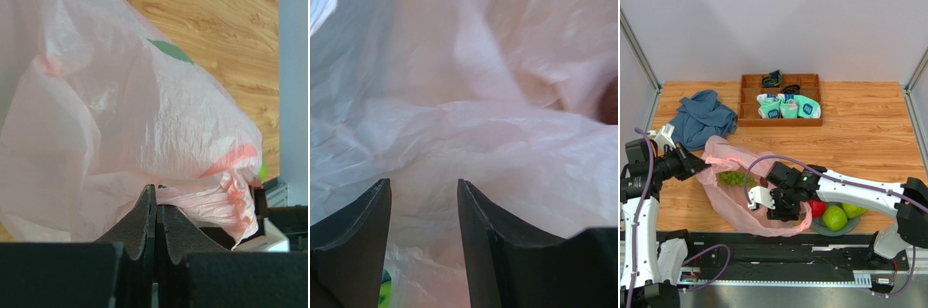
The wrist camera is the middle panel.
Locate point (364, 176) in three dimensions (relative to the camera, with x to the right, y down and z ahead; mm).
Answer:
(-65, 15, 173)

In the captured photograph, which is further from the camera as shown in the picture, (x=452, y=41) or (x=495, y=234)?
(x=452, y=41)

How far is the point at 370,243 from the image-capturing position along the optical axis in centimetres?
9.3

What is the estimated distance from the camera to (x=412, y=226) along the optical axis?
7.12 inches

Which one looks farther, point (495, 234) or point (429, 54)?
point (429, 54)

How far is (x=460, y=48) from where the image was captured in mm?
179

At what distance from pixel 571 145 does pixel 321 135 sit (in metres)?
0.160

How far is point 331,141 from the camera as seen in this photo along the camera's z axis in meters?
0.172

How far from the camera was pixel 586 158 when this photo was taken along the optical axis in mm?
181

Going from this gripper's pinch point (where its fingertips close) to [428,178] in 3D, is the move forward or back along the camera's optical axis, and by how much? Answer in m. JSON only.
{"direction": "forward", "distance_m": 0.031}

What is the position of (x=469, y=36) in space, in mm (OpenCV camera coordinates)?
(3, -75, 177)

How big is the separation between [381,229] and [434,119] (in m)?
0.085

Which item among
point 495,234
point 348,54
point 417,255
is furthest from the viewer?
point 417,255

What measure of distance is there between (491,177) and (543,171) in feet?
0.108

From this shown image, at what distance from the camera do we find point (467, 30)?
177mm

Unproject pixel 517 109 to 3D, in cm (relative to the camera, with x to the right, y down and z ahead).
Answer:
(3.4, -2.8, 18.2)

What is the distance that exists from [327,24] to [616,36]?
18.3 cm

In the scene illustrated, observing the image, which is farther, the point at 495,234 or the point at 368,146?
the point at 368,146

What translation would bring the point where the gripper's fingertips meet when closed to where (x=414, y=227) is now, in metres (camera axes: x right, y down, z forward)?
(-0.012, 0.032, 0.033)

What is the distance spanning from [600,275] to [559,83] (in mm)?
170

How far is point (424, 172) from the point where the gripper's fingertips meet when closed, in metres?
0.031

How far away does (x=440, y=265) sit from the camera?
0.192 metres

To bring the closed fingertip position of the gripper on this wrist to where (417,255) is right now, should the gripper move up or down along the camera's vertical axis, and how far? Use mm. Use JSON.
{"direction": "down", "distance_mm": 54}

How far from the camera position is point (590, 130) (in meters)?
0.182

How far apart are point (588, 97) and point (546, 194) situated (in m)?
0.070

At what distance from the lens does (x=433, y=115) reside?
17.7 cm

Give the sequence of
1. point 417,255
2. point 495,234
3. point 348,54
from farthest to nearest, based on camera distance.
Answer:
point 417,255
point 348,54
point 495,234
